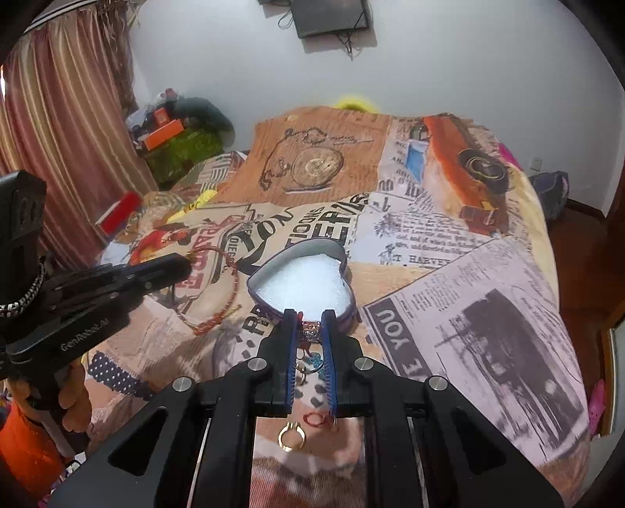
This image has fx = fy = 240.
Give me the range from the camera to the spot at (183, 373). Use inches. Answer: Roughly 7.3 in from the viewpoint.
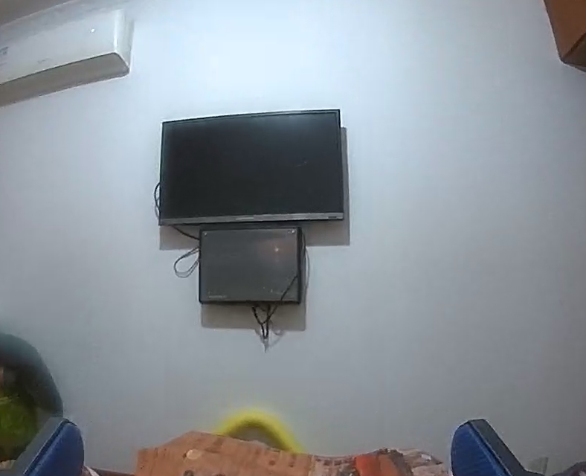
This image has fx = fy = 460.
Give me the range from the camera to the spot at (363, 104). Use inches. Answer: Roughly 72.3 in from the viewpoint.
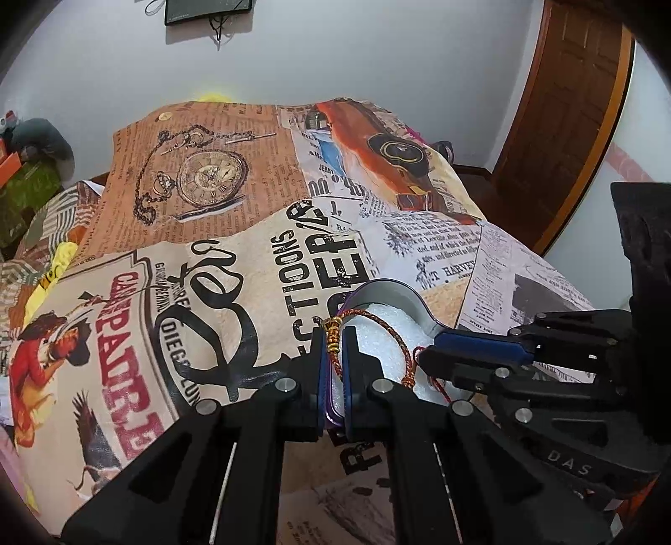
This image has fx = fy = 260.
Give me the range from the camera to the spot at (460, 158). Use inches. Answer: Roughly 67.6 in from the viewpoint.
